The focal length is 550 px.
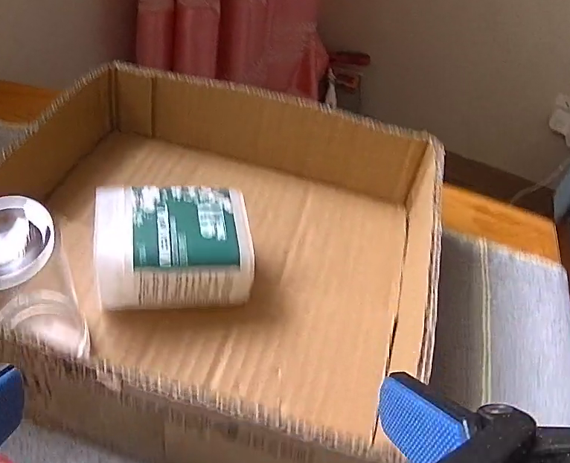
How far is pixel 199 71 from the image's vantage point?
736 mm

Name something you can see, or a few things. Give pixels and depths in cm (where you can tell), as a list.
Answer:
- white bottle (175, 248): 27.3 cm
- clear jar (15, 266)
- open box (417, 255)

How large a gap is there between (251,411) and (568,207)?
1.179 meters

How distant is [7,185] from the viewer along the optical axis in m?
0.298

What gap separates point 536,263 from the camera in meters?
0.408

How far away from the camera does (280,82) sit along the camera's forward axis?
1.043 metres

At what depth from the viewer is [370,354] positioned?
0.300m

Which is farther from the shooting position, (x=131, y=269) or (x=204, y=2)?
(x=204, y=2)

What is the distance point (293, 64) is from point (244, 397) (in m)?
0.882

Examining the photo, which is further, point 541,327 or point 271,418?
point 541,327

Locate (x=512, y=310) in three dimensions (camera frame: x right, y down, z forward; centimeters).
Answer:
(16.2, 5.4, 36.7)

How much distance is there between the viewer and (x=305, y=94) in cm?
111.2

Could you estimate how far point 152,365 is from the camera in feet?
0.894

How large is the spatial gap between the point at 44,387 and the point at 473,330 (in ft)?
0.863

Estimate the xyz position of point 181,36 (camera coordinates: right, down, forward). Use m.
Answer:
(-0.134, -0.262, 0.702)

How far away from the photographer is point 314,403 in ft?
0.893

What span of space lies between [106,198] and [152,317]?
0.070 meters

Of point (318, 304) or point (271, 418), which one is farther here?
point (318, 304)
